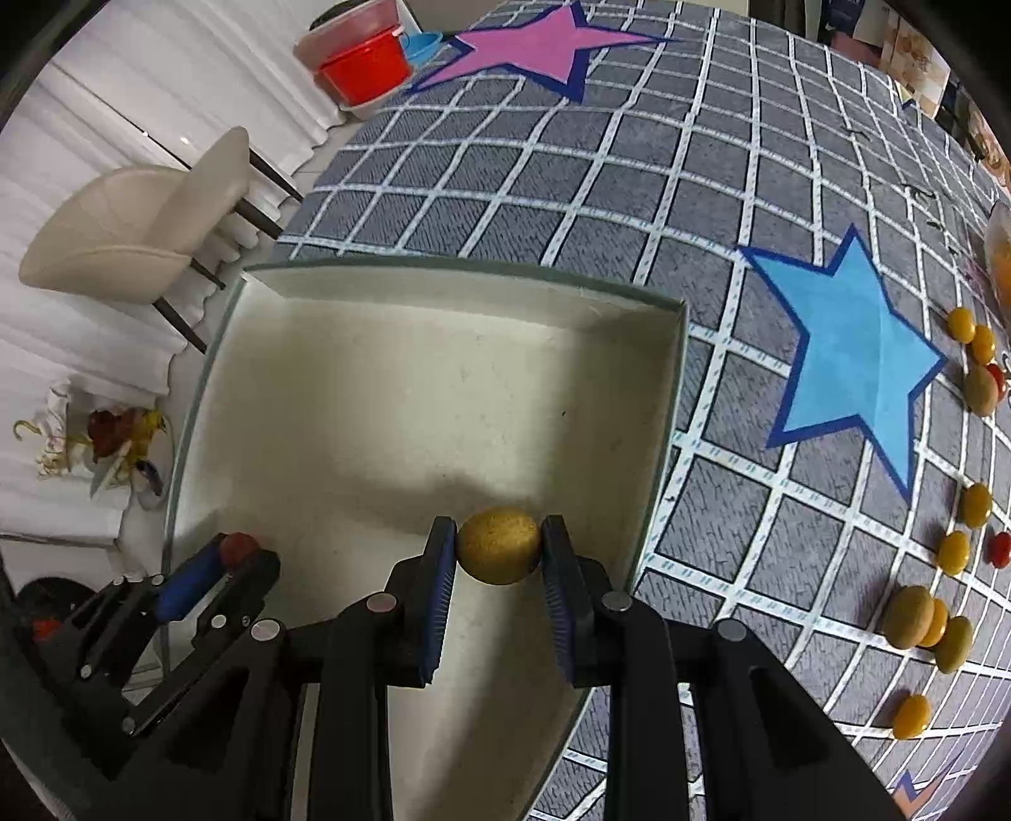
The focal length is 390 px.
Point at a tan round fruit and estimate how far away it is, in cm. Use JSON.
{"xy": [500, 547], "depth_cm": 10.7}
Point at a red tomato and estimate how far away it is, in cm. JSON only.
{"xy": [237, 547], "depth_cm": 14.4}
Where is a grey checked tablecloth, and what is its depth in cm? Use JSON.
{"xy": [632, 158], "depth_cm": 15.5}
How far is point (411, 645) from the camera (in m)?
0.067
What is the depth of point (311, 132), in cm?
106.7
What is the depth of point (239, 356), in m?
0.172
